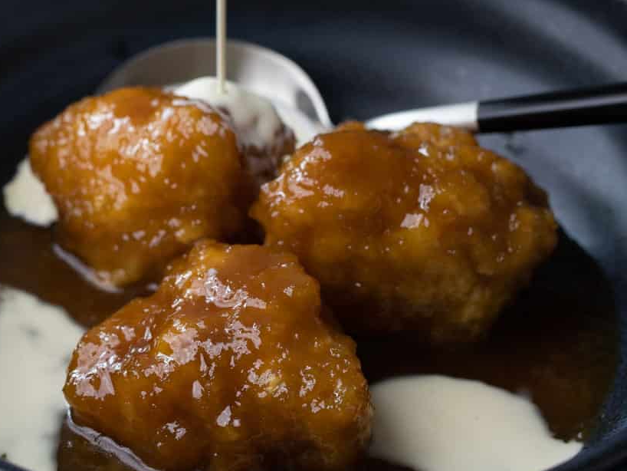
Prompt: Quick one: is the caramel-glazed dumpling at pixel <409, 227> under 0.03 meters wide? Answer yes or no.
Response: no

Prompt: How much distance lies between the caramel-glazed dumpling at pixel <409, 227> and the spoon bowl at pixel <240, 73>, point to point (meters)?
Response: approximately 0.084 meters

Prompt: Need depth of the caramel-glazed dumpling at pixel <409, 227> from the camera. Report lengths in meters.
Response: approximately 0.422 meters

